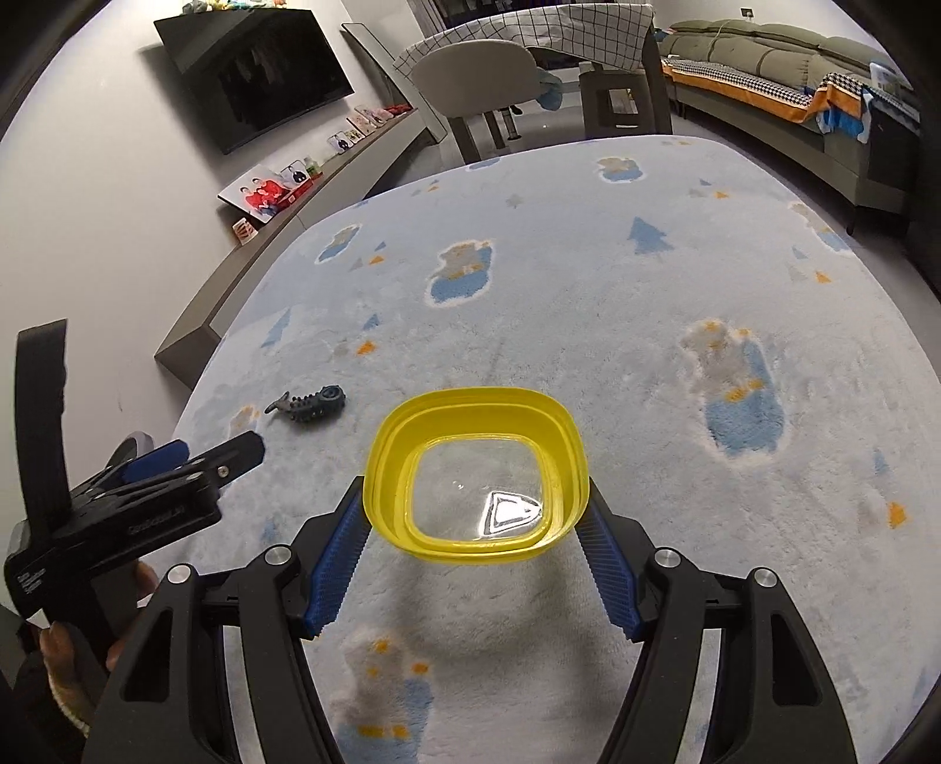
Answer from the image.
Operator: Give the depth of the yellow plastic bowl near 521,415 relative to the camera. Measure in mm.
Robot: Its depth is about 136 mm.
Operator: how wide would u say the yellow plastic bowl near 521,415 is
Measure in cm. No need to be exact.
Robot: I'd estimate 7 cm.
